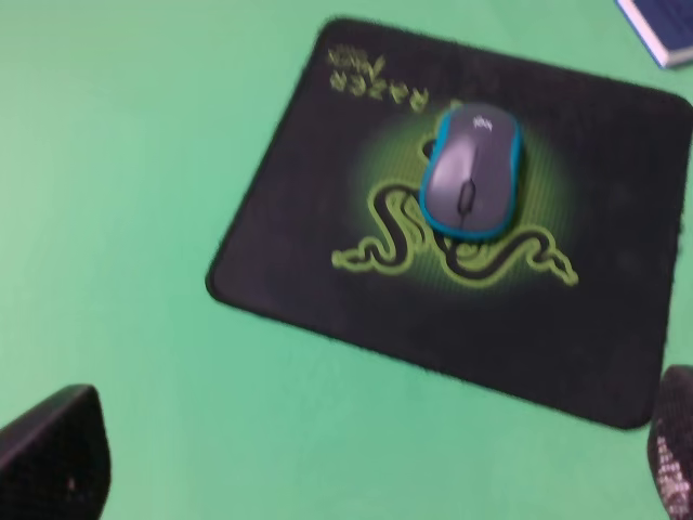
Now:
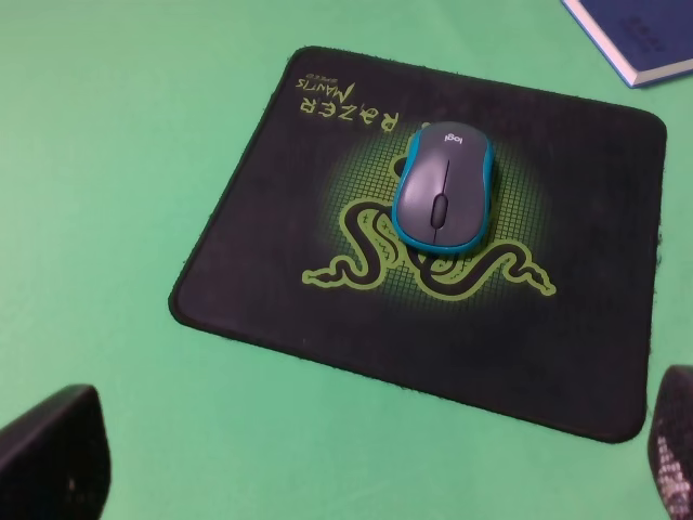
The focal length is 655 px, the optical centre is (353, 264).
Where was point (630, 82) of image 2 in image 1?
[662, 63]
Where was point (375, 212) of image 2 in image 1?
[403, 194]
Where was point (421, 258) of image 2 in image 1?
[447, 243]
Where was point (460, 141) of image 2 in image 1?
[490, 127]
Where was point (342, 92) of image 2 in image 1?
[372, 67]
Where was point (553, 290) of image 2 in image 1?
[575, 278]
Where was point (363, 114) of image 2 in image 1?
[393, 91]
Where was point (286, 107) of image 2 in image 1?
[316, 82]
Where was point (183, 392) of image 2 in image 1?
[219, 368]
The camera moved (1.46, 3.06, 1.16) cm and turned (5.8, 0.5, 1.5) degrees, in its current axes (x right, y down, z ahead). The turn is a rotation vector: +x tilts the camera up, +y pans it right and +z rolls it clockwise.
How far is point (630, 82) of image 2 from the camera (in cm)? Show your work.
In image 1: (662, 63)
Lens distortion: small
Without the rotation = (662, 63) rotated by (-5.8, -0.5, -1.5) degrees = (643, 127)
Shift in y = 127 − 82 = 45 px
Pixels from centre = 127 − 264 = -137 px
Depth = (focal length × move down − pixels from centre × move ahead) ÷ shift = (655 × 3.06 − (-137) × 1.16) ÷ 45 = (2004.3 − (-158.92)) ÷ 45 = 2163.22 ÷ 45 = 48.1 cm
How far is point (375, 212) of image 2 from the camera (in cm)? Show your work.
In image 1: (403, 194)
Lens distortion: small
Without the rotation = (403, 194) rotated by (-5.8, -0.5, -1.5) degrees = (396, 259)
Shift in y = 259 − 212 = 47 px
Pixels from centre = 259 − 264 = -5 px
Depth = (focal length × move down − pixels from centre × move ahead) ÷ shift = (655 × 3.06 − (-5) × 1.16) ÷ 47 = (2004.3 − (-5.8)) ÷ 47 = 2010.1 ÷ 47 = 42.8 cm
